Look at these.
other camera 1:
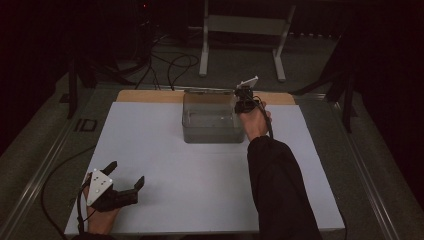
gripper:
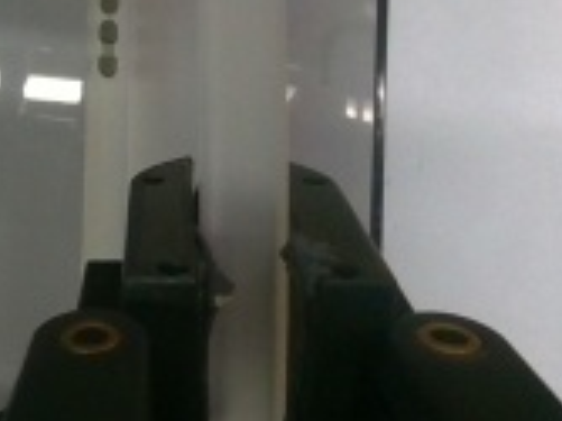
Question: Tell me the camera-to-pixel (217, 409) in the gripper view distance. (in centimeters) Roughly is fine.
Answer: 8 cm

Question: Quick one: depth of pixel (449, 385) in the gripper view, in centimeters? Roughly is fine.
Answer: 7 cm

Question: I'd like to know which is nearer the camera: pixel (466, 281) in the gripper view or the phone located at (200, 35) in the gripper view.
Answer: the phone located at (200, 35) in the gripper view

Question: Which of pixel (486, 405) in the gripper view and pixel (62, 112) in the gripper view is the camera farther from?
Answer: pixel (62, 112) in the gripper view

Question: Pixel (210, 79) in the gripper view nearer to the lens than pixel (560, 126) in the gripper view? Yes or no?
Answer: yes

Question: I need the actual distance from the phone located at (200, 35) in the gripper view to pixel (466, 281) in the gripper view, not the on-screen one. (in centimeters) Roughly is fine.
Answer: 14 cm

